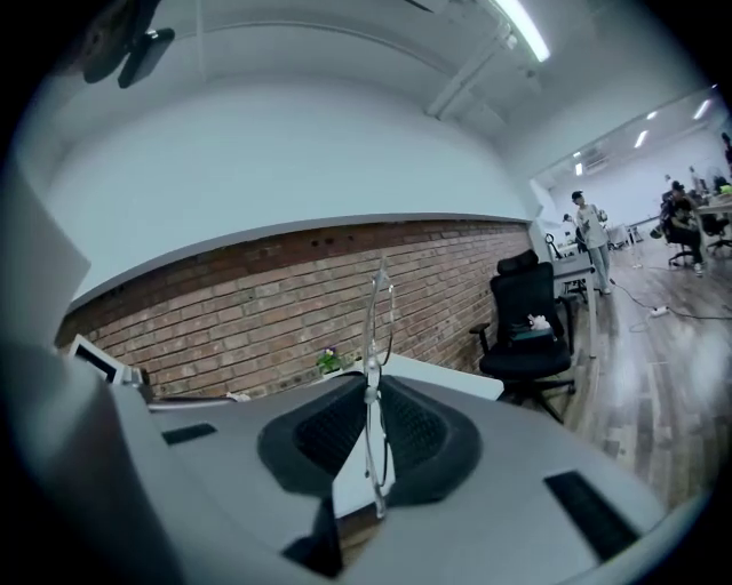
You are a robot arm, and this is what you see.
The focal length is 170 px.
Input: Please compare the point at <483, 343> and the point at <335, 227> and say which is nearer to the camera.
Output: It's the point at <335, 227>.
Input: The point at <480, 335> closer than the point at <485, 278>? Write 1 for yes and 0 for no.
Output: 1
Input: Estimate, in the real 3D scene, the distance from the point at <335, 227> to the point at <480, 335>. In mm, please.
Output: It's about 1121 millimetres.
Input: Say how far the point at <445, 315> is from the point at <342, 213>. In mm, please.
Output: 864 millimetres
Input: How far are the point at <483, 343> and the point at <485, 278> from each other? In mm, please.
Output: roughly 602 millimetres
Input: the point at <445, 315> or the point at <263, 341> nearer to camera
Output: The point at <263, 341> is in front.
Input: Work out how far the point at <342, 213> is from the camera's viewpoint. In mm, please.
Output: Close to 742 millimetres.
